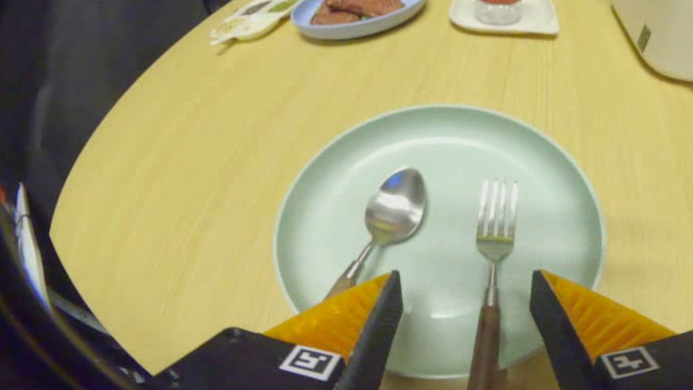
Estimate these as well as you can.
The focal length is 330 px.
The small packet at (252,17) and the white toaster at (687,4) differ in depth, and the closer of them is the white toaster.
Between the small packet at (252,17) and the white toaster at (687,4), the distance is 607 mm.
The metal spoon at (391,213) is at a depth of 213 mm.
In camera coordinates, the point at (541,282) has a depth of 125 mm.
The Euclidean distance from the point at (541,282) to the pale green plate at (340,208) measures 144 mm.
